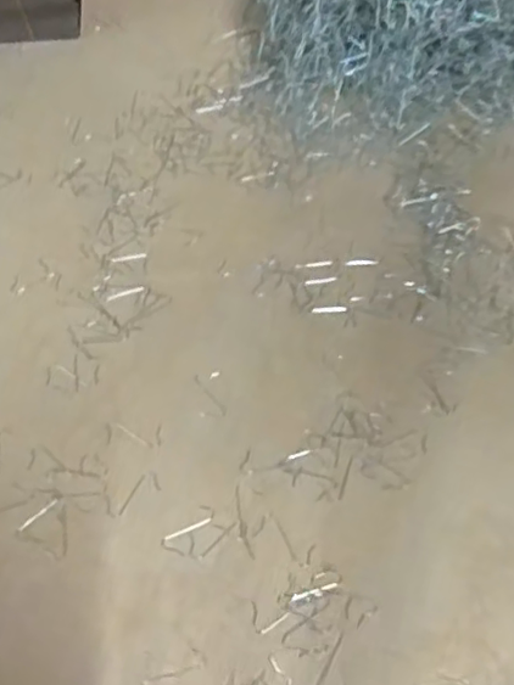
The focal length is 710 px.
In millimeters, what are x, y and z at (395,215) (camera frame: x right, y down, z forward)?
(99, -91, 545)

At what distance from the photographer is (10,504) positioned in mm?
393

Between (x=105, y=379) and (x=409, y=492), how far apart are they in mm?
198

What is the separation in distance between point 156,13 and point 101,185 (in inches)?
9.20

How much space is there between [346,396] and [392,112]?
274mm

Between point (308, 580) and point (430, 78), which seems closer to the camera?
point (308, 580)

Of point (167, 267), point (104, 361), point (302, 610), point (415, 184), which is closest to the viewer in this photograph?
point (302, 610)

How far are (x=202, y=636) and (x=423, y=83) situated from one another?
0.465 meters

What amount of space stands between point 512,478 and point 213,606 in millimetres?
191

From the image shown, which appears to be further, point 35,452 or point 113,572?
point 35,452

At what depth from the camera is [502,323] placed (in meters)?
0.495

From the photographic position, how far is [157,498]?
402 millimetres

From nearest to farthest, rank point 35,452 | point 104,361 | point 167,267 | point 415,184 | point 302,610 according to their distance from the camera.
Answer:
point 302,610 → point 35,452 → point 104,361 → point 167,267 → point 415,184

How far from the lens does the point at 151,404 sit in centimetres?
43.9

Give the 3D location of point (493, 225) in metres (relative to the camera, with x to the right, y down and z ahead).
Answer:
(0.169, -0.083, 0.546)

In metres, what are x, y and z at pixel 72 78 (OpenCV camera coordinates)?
(-0.164, -0.231, 0.635)

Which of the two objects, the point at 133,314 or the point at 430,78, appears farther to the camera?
the point at 430,78

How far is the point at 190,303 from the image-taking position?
0.490 m

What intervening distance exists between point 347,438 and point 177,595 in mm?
140

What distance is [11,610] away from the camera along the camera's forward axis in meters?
0.359

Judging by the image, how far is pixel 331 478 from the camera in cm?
41.8

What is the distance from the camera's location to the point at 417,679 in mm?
355

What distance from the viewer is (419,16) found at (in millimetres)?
590
